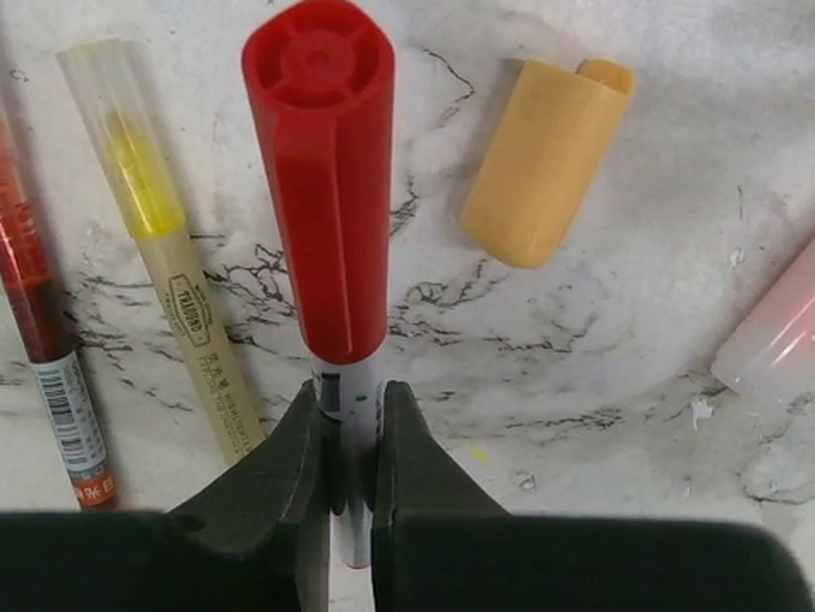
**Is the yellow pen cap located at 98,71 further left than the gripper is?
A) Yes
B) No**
A) Yes

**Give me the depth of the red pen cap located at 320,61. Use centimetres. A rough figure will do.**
5 centimeters

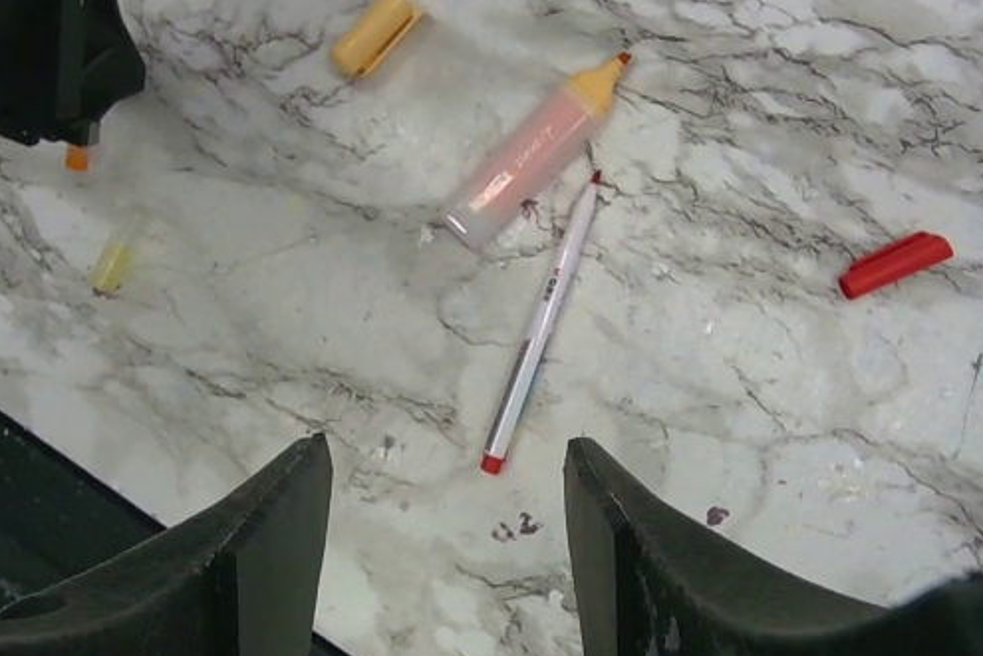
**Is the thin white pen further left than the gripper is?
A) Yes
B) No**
B) No

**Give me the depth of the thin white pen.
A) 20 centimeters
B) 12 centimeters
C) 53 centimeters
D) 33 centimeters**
D) 33 centimeters

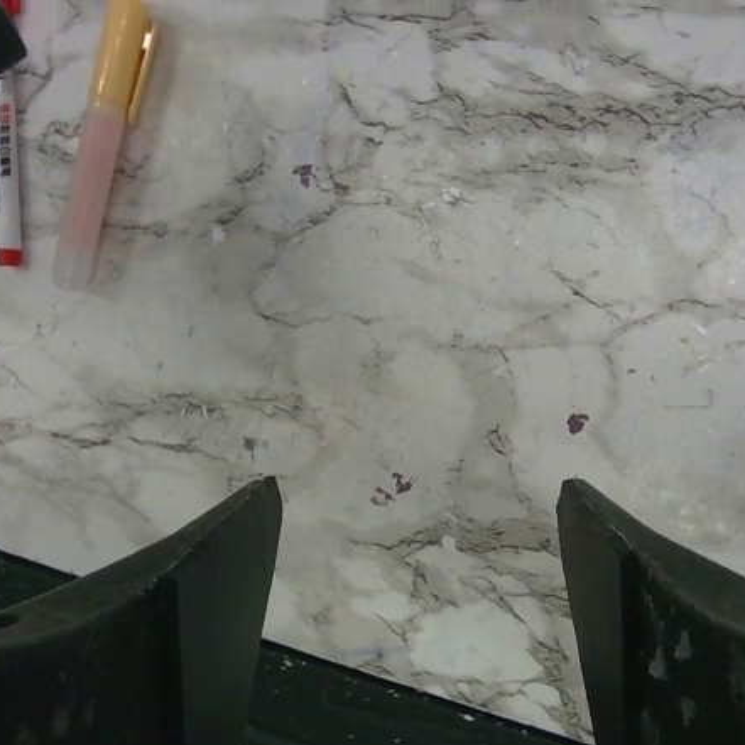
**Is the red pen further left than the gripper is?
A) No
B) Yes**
B) Yes

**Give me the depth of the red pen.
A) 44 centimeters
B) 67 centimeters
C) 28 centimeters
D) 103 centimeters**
C) 28 centimeters

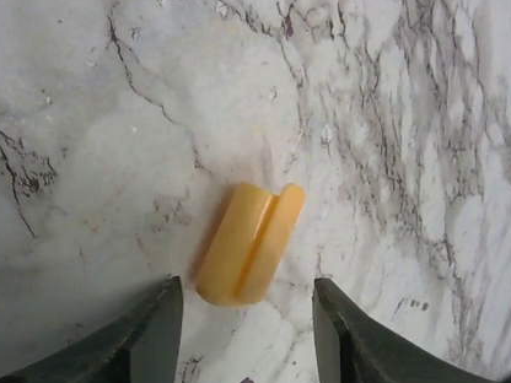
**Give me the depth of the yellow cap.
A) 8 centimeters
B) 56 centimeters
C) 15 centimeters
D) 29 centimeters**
C) 15 centimeters

